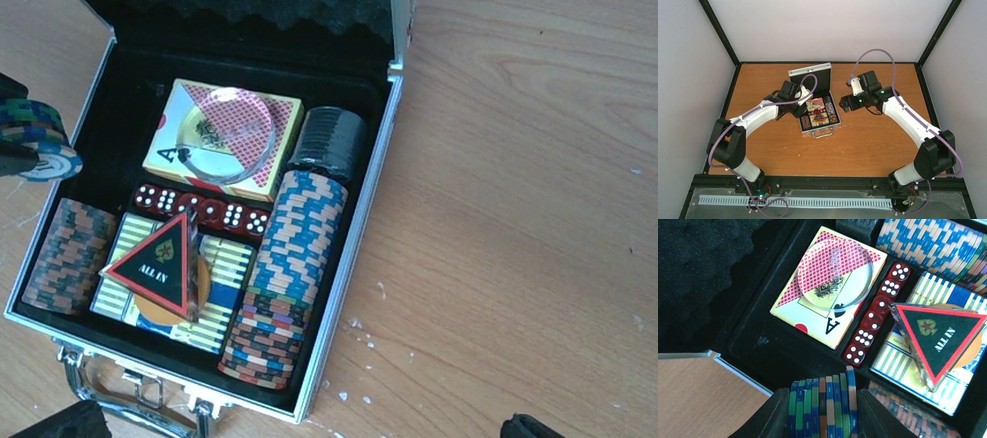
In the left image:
Is the case at (351, 246) positioned to the left or right of the gripper in this frame?
(a) left (b) right
b
What is the depth gap between the gripper fingertips and the case at (351, 246), along the approach direction only?
(a) 8.8 in (b) 6.2 in
b
